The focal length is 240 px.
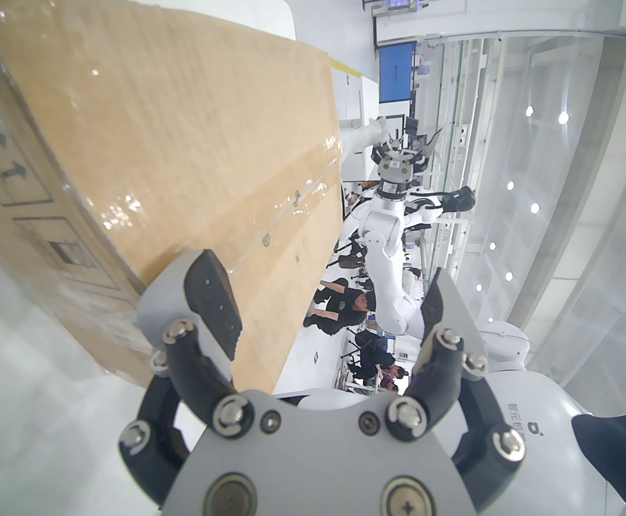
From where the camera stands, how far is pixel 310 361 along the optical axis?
2834mm

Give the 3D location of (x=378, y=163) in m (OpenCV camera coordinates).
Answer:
(0.124, -0.198, 0.490)

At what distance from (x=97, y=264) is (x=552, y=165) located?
20.948ft

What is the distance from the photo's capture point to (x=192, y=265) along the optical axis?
0.311ft

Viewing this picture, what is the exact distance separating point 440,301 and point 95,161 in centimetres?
13.2

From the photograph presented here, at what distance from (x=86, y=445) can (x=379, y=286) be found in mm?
568

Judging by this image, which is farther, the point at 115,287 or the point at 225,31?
the point at 225,31

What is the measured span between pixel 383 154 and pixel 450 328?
462 mm

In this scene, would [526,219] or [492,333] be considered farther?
[526,219]

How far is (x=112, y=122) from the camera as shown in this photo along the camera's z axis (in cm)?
6.9

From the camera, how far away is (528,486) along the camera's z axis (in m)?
0.295

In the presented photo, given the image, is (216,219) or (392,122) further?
(392,122)

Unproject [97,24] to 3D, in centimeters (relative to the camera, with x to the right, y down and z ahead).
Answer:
(-6.8, -7.1, 6.1)

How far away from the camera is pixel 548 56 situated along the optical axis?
372.1 centimetres

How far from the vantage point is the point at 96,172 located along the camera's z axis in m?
0.066

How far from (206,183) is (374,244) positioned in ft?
1.592

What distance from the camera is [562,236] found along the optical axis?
169.03 inches

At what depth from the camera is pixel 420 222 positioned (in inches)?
71.09

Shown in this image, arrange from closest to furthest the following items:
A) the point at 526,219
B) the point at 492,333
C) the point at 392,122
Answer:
the point at 492,333 → the point at 392,122 → the point at 526,219

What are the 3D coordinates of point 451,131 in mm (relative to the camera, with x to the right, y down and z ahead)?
(3157, -3046, 5498)

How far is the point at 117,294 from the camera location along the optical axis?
9.2cm

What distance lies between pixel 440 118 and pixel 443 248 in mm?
3237

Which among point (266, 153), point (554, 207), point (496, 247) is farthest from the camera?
point (496, 247)
